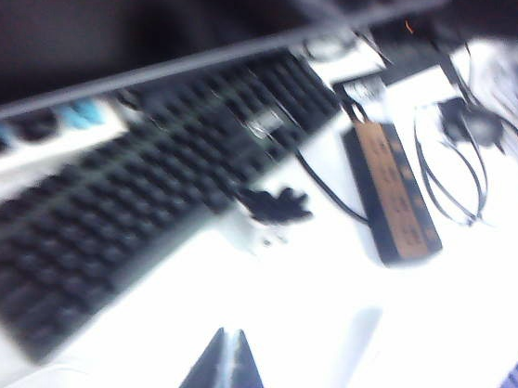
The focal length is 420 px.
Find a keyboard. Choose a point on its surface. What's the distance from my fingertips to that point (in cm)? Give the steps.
Where the fingertips would meet: pixel (230, 335), depth ~ 9.5 cm
Keyboard: pixel (64, 246), depth ~ 35.9 cm
Ahead = object depth - fingertip depth = 35.9 - 9.5 = 26.4 cm
Right of the fingertips ~ -16.6 cm
Down from the fingertips ~ 3.0 cm
Distance = sqrt(ahead**2 + right**2 + down**2) = sqrt(26.4**2 + (-16.6)**2 + 3.0**2) = 31.3 cm
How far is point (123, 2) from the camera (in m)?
0.265
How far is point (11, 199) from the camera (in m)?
0.358
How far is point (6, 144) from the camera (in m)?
0.387
